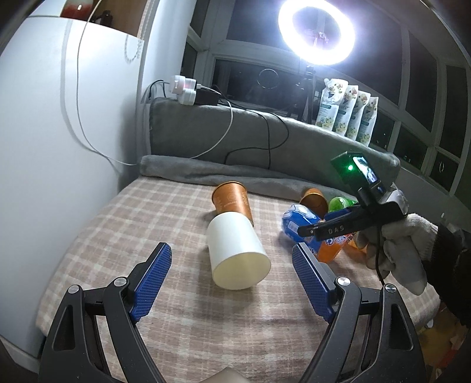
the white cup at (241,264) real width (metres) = 0.067
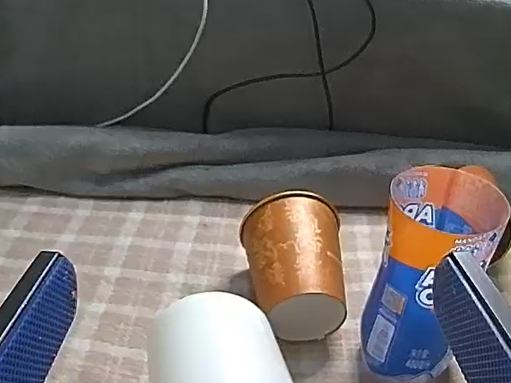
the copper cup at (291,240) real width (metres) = 0.059
